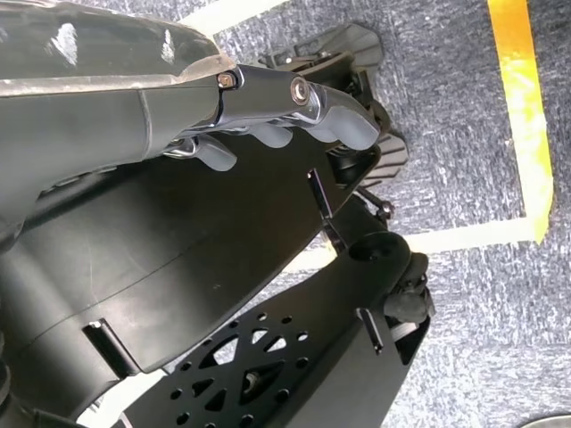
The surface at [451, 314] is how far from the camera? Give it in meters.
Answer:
That's 0.78 meters.
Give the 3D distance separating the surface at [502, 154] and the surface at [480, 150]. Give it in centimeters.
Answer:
Roughly 3 centimeters in a straight line.
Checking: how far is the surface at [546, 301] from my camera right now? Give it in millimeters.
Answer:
702 millimeters from the camera.
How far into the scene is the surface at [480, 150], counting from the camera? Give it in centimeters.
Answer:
It's roughly 65 centimeters from the lens.
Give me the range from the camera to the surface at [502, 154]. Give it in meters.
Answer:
Estimated at 0.64 meters.
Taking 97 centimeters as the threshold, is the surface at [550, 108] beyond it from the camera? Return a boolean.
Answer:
False
